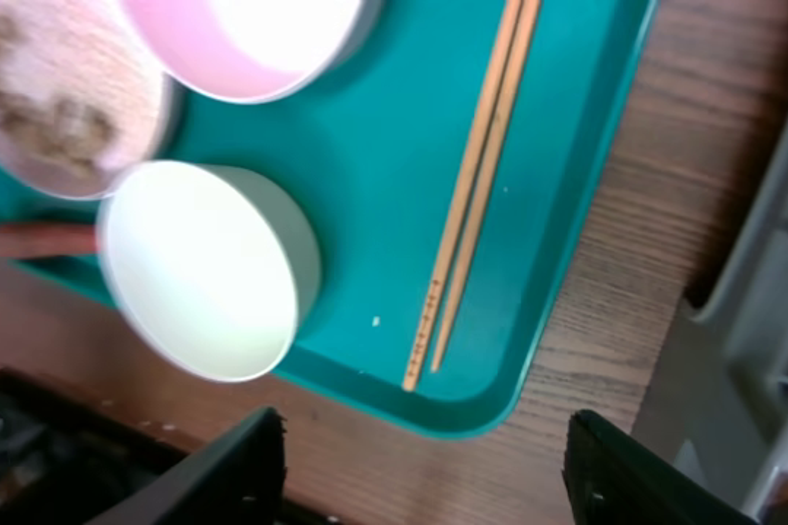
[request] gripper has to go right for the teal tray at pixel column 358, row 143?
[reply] no
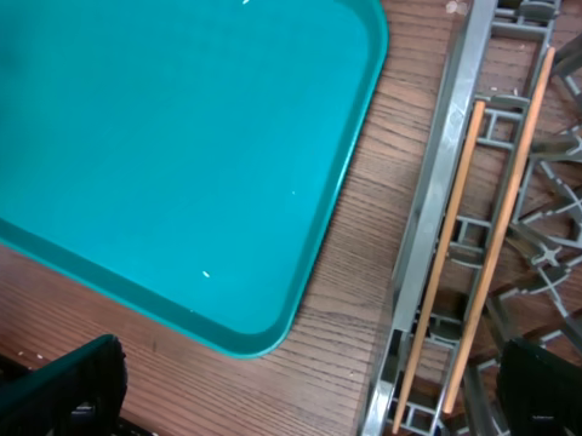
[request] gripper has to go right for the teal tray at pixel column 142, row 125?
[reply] no
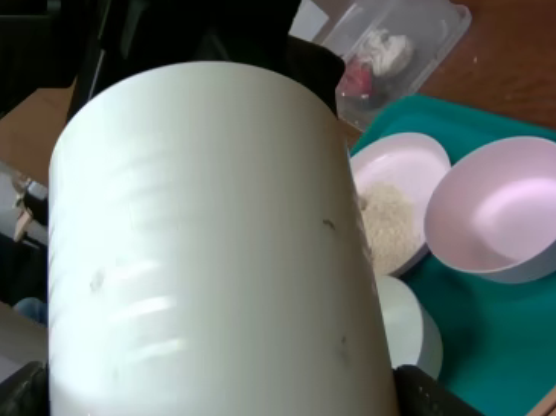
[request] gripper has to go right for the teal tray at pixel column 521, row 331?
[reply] yes
